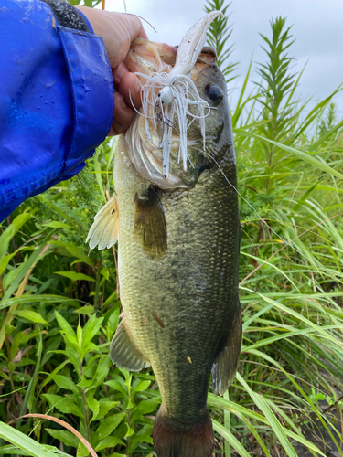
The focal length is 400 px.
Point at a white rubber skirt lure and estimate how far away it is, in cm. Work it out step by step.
Pixel: (177, 93)
Endpoints: (165, 177), (209, 13)
Span in pixels = √((209 - 165)² + (177 - 13)²) = 170 px
True span ≈ 13.5 cm
Depth = focal length · true span / span in pixels = 400 · 13.5 / 170 = 31.8 cm
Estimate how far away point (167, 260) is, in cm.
33.1
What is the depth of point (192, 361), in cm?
34.9
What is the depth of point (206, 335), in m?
0.346
